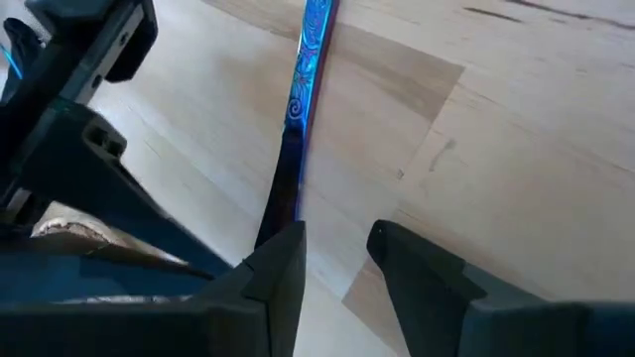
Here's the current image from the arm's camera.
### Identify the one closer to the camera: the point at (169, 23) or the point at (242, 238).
The point at (242, 238).

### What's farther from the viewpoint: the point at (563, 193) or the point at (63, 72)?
The point at (63, 72).

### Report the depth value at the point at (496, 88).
88 mm.

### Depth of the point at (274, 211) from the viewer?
128 mm.

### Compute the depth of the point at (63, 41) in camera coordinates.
112 mm.

